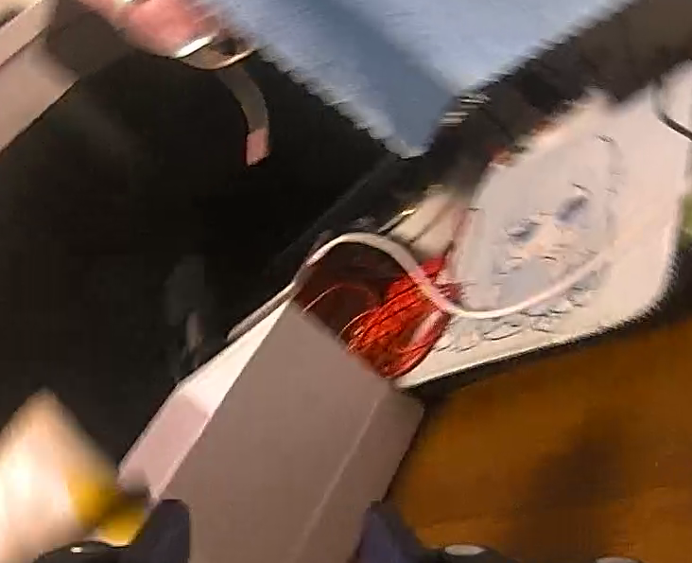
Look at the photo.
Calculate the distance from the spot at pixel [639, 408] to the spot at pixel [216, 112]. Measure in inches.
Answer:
~18.2in.
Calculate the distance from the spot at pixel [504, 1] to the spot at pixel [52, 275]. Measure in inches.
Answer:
~18.8in.
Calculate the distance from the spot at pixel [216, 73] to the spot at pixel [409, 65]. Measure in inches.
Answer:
~7.3in.
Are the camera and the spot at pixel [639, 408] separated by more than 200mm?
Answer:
Yes.
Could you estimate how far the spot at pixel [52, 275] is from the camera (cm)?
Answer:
~63.9cm.
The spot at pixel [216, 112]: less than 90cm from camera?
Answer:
Yes.
